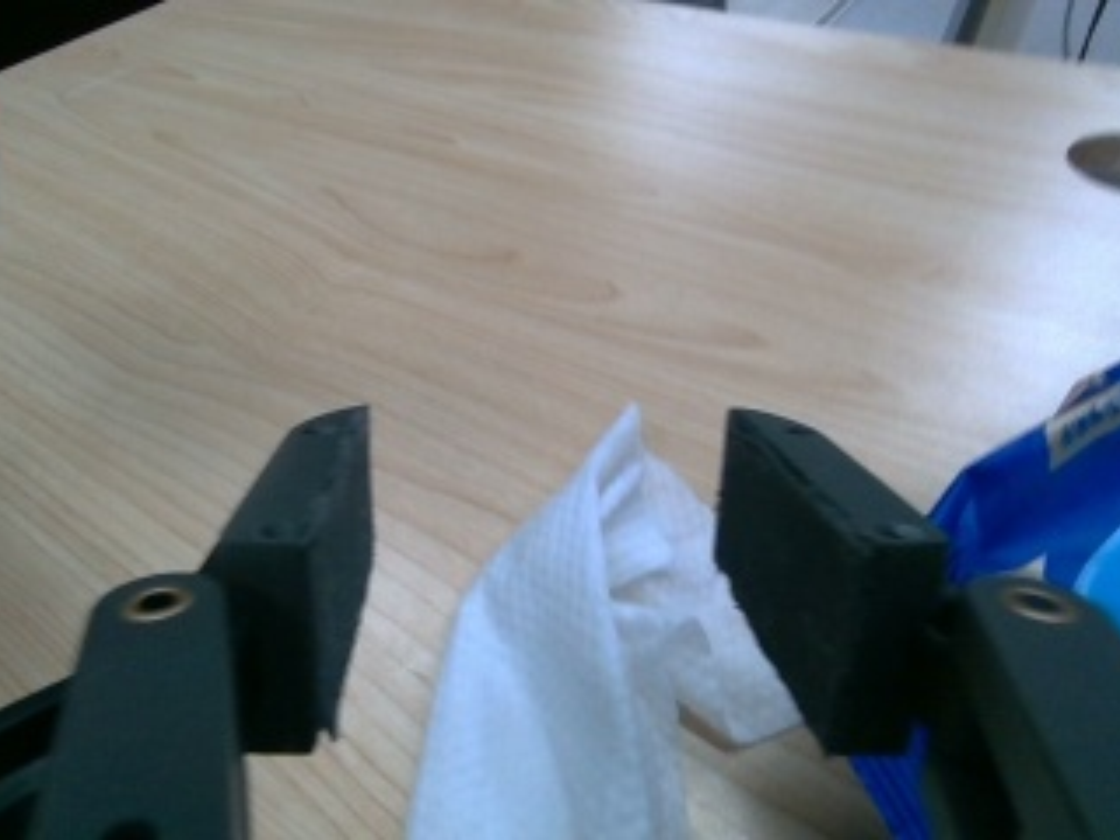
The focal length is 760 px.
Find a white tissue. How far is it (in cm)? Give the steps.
Position in the image: (603, 631)
Edges: (479, 579), (680, 779)
Size in the image = √((680 − 479)² + (779 − 579)²) = 284 px
Physical size ≈ 5.9 cm
Distance = focal length × physical size ÷ size in the image = 760 × 5.9 ÷ 284 = 15.8 cm
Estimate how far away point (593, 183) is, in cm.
30.6
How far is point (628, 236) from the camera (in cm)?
27.9
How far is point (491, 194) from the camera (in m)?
0.307
